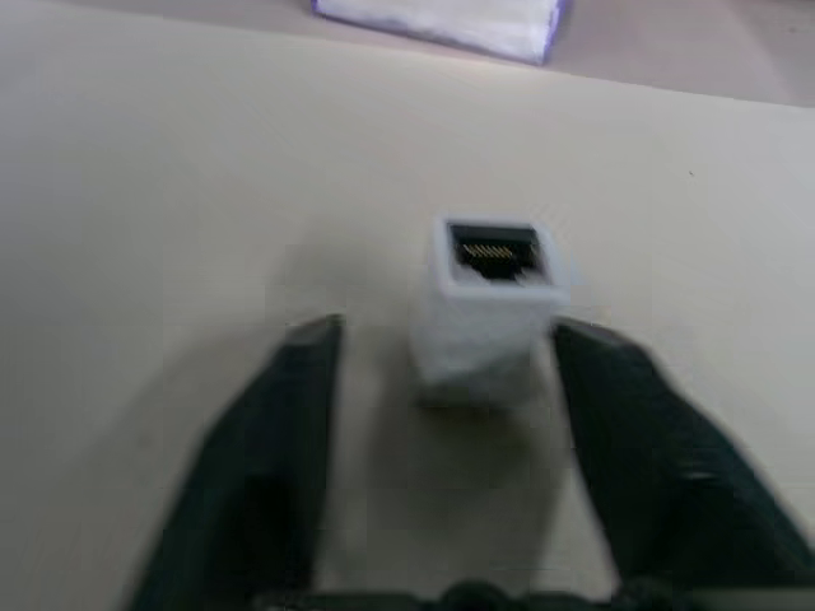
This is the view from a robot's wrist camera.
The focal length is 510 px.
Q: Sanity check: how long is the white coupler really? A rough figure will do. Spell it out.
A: three centimetres
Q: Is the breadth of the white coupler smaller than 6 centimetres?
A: yes
